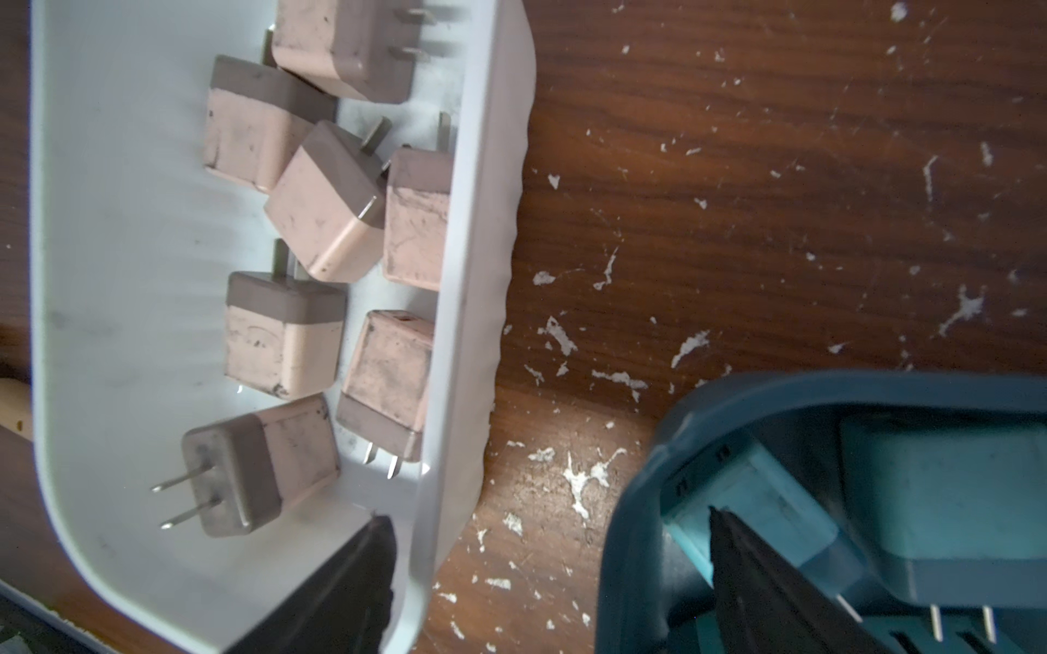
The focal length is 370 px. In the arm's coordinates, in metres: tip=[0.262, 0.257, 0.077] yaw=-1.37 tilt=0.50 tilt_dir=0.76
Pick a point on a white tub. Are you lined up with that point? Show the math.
White tub: pixel (143, 230)
Where the gripper would land: (584, 454)
Offset right in the image ≈ -0.176 m
Offset up in the image ≈ 0.085 m
Image right, in the arm's axes = (cos(yaw), sin(yaw)) = (cos(-1.37), sin(-1.37)) = (0.199, -0.980)
Image up, in the arm's axes = (-sin(yaw), cos(yaw)) = (0.980, 0.199)
Move = offset right * image right + offset up * image up = -0.176 * (0.199, -0.980) + 0.085 * (0.980, 0.199) = (0.048, 0.189) m
Target = tip + move = (0.262, 0.257) + (0.048, 0.189) = (0.310, 0.446) m
Distance to move = sqrt(0.048^2 + 0.189^2) = 0.195 m
Lined up (within 0.02 m)? 0.195 >= 0.02, so no
